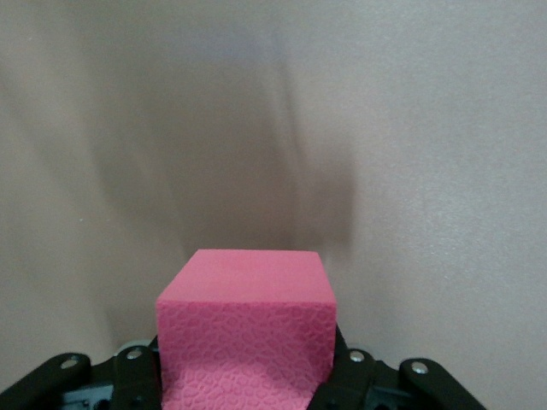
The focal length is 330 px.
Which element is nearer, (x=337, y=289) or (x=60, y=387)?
(x=60, y=387)

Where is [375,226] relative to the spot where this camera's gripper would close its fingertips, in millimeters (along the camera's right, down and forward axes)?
(63, -53, 12)

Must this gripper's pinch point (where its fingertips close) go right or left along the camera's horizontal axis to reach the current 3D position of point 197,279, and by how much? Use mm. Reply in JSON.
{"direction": "left", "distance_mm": 19}

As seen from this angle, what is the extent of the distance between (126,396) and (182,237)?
12.1cm

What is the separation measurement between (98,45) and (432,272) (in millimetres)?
218

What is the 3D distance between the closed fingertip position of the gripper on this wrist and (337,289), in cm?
5.4

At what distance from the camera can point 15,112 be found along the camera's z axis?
198mm

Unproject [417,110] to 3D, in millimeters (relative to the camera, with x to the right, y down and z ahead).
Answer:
(68, -47, 158)

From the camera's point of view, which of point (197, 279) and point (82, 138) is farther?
point (82, 138)

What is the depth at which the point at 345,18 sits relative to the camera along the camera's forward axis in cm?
15.3

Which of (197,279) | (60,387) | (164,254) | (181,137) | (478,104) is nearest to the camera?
(60,387)

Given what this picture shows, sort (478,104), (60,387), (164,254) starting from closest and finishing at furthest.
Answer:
1. (60,387)
2. (478,104)
3. (164,254)

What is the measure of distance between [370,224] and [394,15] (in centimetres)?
10.0

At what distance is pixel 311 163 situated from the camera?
0.174 metres

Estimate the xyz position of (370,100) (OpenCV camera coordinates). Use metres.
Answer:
(0.046, -0.053, 0.160)

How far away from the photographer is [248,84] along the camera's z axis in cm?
16.9

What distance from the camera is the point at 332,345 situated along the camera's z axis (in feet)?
0.356

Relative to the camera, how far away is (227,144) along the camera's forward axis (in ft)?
0.589

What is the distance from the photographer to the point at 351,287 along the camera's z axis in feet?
0.617

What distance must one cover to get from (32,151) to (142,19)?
109 millimetres

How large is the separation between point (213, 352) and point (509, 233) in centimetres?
15.3

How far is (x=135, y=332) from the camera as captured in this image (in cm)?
22.7

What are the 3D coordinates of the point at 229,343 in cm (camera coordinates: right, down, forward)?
(-1.5, 4.5, 10.9)

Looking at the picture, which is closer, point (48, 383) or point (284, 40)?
point (48, 383)

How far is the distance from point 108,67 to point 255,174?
100 mm

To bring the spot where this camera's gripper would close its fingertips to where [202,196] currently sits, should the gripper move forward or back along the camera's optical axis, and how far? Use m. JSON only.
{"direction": "forward", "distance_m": 0.027}

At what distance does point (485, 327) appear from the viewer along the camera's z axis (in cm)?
18.0
